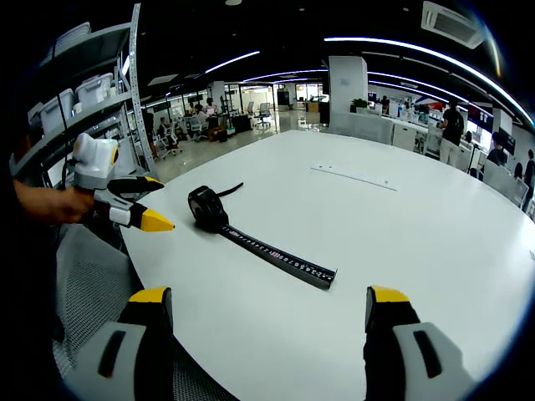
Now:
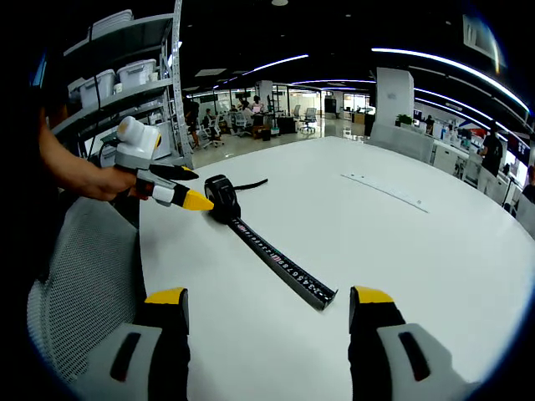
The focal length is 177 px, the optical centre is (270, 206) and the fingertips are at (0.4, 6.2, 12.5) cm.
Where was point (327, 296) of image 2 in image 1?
[329, 276]
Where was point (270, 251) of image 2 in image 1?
[268, 250]
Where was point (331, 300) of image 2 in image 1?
[333, 279]
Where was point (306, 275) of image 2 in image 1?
[306, 263]
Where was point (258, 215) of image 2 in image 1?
[245, 219]
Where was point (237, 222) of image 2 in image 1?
[228, 229]
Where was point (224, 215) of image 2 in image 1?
[213, 224]
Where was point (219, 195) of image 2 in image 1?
[207, 206]
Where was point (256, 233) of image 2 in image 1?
[249, 236]
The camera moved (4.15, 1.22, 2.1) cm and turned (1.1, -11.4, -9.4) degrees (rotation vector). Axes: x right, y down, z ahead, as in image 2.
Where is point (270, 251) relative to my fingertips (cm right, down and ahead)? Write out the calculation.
In image 1: (268, 250)
Lens distortion: small
With the camera's turn undone = (268, 250) rotated by (-1.1, 11.4, 9.4) degrees = (296, 256)
Shift in x = 296 − 270 = 26 px
Pixels from centre = 296 − 270 = 26 px
Depth = (focal length × move right − pixels from centre × move ahead) ÷ shift = (177 × 4.15 − 26 × 2.1) ÷ 26 = (734.55 − 54.6) ÷ 26 = 679.95 ÷ 26 = 26.2 cm
Right of the camera ≈ 0.0 cm
Down from the camera ≈ 6.9 cm
Offset = (right, down, depth) − fingertips = (0.0, 6.9, 26.2) − (0.4, 6.2, 12.5) = (-0.4, 0.7, 13.7) cm
Is that point where the fingertips would close? no
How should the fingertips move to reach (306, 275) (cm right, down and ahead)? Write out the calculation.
In image 1: (306, 263)
Lens distortion: small
With the camera's turn undone = (306, 263) rotated by (-1.1, 11.4, 9.4) degrees = (334, 279)
Shift in x = 334 − 306 = 28 px
Pixels from centre = 334 − 270 = 64 px
Depth = (focal length × move right − pixels from centre × move ahead) ÷ shift = (177 × 4.15 − 64 × 2.1) ÷ 28 = (734.55 − 134.4) ÷ 28 = 600.15 ÷ 28 = 21.4 cm
Right of the camera ≈ 4.6 cm
Down from the camera ≈ 9.0 cm
Offset = (right, down, depth) − fingertips = (4.6, 9.0, 21.4) − (0.4, 6.2, 12.5) = (4.2, 2.8, 8.9) cm
Is that point where the fingertips would close? no
